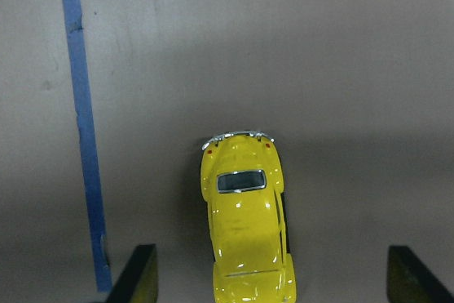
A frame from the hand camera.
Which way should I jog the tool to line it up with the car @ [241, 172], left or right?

left

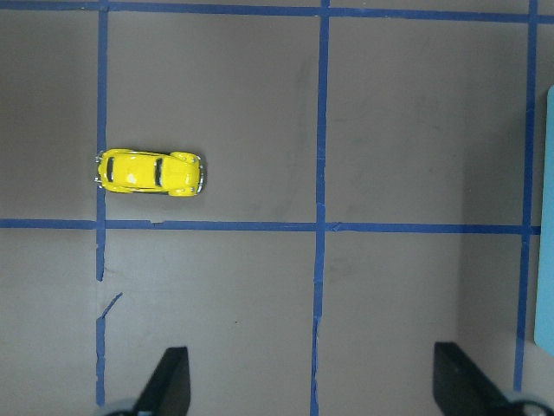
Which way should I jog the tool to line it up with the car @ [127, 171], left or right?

left

